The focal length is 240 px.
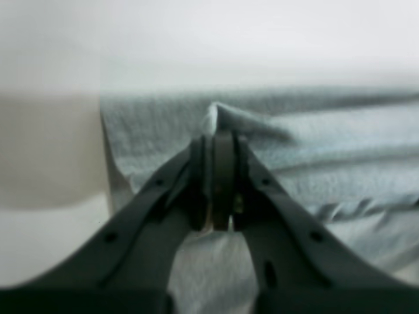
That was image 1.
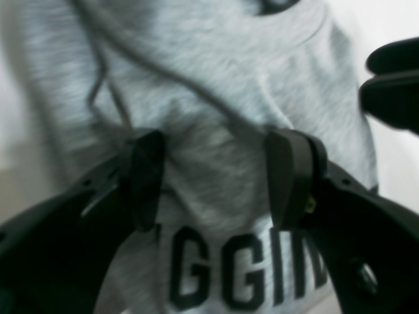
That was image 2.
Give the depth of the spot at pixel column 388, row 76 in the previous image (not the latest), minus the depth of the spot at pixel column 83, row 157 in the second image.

149 millimetres

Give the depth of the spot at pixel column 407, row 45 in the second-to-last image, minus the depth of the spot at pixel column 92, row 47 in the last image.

145 millimetres

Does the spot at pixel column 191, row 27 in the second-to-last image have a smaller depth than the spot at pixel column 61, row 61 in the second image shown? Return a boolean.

false

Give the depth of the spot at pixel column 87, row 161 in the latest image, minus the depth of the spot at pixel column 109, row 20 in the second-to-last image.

-71 millimetres

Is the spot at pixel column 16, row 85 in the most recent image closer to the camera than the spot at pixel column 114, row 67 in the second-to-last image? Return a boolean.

true

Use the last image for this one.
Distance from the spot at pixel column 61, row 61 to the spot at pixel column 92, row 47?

15 millimetres

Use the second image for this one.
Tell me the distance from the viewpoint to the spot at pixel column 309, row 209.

83 millimetres

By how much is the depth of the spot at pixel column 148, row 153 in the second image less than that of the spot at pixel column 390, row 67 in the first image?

158 millimetres

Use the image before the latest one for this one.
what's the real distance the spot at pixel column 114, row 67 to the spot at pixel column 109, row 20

34 millimetres

